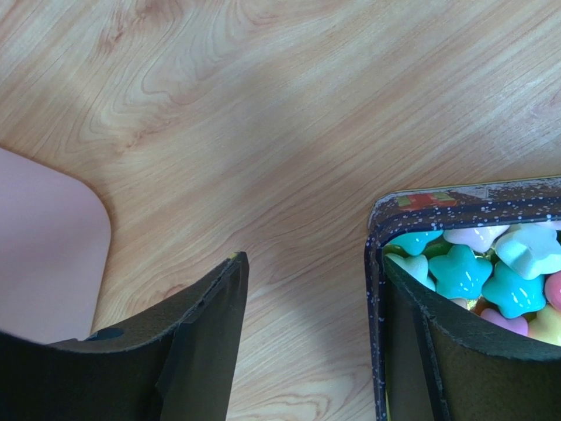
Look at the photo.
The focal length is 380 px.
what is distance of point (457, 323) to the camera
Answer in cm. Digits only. 7.7
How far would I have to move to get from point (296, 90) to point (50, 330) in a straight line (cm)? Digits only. 14.1
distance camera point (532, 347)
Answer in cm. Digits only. 5.8
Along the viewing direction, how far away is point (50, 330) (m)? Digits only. 0.163
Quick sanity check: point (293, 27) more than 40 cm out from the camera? nope
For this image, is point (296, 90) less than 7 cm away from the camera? nope
